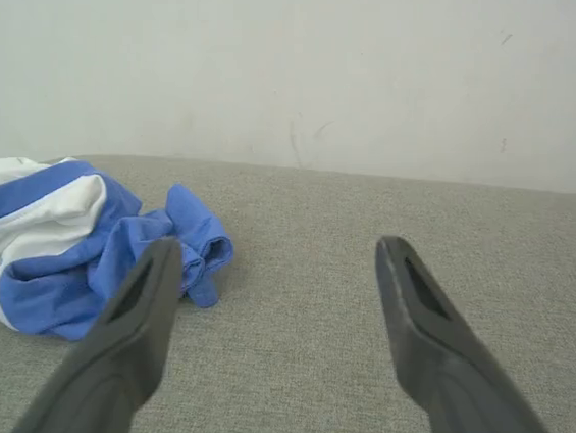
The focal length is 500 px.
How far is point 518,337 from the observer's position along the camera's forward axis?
30.3cm

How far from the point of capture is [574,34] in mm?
541

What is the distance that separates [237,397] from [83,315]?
0.11 meters

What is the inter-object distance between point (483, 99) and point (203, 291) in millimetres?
443

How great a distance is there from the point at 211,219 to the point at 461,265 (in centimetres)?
18.6

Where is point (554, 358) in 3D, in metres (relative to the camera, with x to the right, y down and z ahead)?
(0.157, 0.084, 0.289)

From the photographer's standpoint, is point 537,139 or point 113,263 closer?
point 113,263

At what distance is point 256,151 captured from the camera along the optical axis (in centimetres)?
68.1

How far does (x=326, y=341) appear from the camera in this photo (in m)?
0.30

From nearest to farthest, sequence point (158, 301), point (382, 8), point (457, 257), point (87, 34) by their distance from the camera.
point (158, 301) → point (457, 257) → point (382, 8) → point (87, 34)

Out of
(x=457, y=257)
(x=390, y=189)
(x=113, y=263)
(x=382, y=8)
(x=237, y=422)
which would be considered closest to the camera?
(x=237, y=422)

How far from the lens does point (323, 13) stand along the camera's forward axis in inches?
22.57

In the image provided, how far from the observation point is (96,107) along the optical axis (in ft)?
2.24

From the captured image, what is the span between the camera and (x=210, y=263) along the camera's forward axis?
317 mm

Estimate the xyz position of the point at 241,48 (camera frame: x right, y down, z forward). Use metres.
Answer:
(-0.057, -0.204, 0.609)

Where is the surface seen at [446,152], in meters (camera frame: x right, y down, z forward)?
(0.203, -0.082, 0.638)

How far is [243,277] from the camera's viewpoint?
1.156ft

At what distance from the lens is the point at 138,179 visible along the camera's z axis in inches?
19.56

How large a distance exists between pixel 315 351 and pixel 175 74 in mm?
461

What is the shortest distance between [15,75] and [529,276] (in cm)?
66.9

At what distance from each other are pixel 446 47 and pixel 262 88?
226mm

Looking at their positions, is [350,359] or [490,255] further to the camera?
[490,255]

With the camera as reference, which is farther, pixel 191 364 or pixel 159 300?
pixel 191 364
